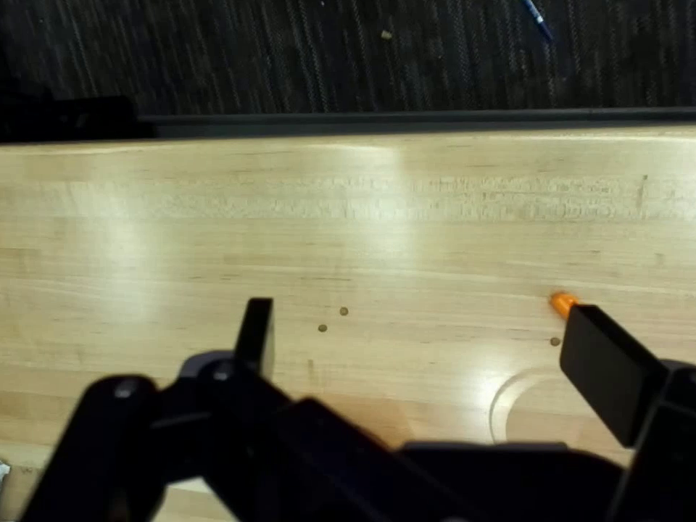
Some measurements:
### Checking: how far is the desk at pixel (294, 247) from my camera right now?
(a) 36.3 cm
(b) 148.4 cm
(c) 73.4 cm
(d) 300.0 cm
a

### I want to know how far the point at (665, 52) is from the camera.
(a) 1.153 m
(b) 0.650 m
a

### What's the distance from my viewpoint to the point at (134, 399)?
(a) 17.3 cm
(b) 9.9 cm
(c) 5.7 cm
b

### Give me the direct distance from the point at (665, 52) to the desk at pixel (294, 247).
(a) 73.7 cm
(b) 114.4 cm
b

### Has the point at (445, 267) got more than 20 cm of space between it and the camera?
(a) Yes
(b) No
a

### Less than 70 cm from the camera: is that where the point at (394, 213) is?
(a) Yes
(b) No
a

